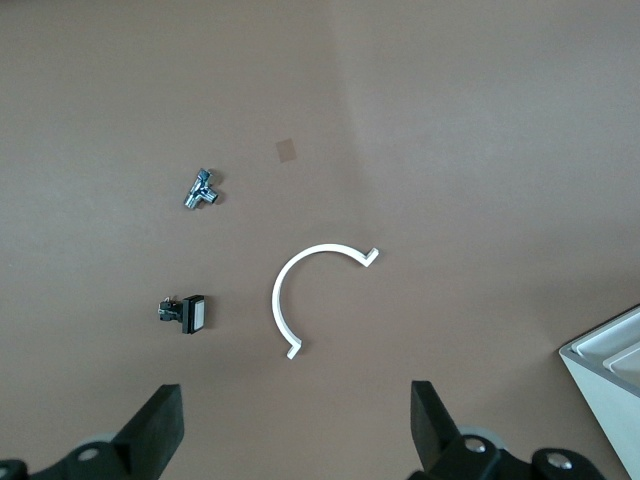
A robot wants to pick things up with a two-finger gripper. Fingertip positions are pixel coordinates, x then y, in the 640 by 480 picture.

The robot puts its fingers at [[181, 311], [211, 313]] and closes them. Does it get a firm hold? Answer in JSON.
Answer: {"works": true}

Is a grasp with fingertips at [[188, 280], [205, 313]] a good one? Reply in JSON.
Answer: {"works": false, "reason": "slips"}

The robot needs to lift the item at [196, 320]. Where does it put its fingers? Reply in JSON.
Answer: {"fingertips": [[178, 310], [215, 313]]}

